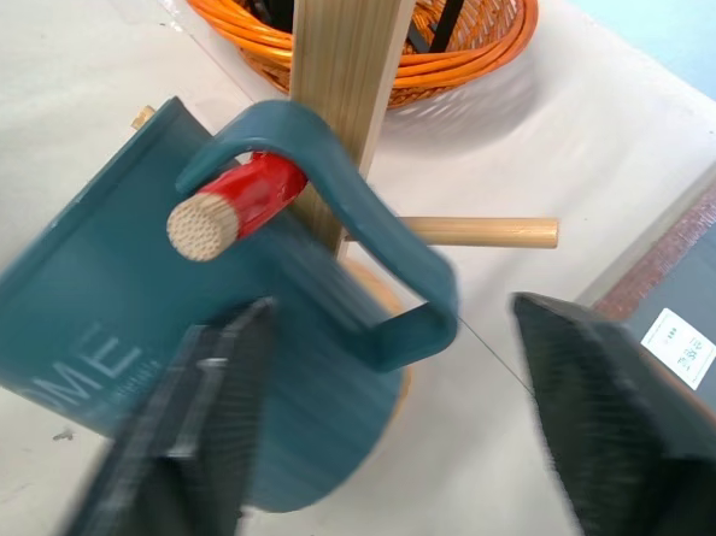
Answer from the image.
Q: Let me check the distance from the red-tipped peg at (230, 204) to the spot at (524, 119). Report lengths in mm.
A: Roughly 346mm
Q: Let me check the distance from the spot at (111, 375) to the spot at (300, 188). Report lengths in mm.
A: Roughly 54mm
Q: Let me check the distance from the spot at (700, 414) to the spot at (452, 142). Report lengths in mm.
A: Roughly 302mm
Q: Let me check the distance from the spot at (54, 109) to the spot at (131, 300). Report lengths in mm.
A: Roughly 287mm
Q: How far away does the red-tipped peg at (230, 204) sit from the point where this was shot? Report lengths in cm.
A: Roughly 7.9cm
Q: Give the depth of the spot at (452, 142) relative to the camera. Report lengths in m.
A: Roughly 0.345m
